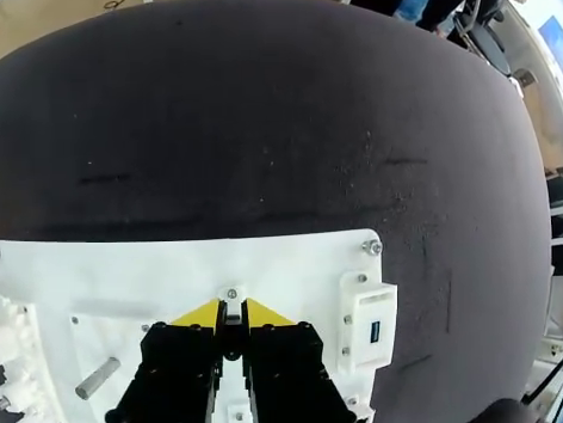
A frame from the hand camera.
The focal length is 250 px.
Give the depth of the USB socket near (373, 335) relative to the camera.
A) 12.2cm
B) 5.9cm
A) 12.2cm
Give the depth of the surface at (75, 347) relative to the camera.
A) 10.2cm
B) 18.8cm
A) 10.2cm
Give the depth of the surface at (342, 333) relative to the camera.
A) 6.3cm
B) 13.2cm
B) 13.2cm
Give the depth of the surface at (85, 298) relative to the camera.
A) 17.8cm
B) 4.5cm
C) 11.3cm
D) 7.1cm
C) 11.3cm
Give the depth of the surface at (82, 136) relative to the camera.
A) 13.0cm
B) 26.1cm
A) 13.0cm
Give the depth of the surface at (350, 121) relative to the camera.
A) 10.0cm
B) 47.6cm
C) 16.8cm
D) 28.2cm
C) 16.8cm
Estimate the real-world distance between the USB socket near (373, 335) and the surface at (85, 298).
A) 17.1cm
B) 2.4cm
C) 4.6cm
D) 8.9cm
A) 17.1cm
